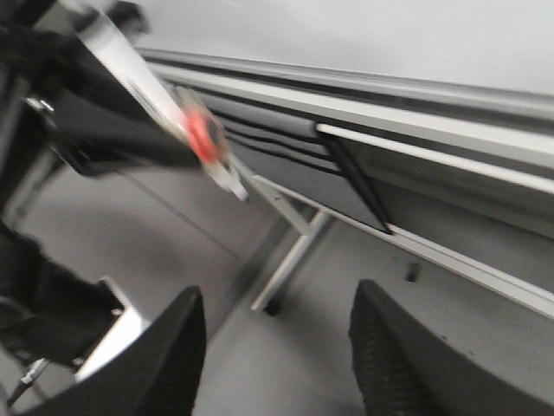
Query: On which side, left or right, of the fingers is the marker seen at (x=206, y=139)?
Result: left
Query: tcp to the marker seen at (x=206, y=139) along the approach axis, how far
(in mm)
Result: 111 mm
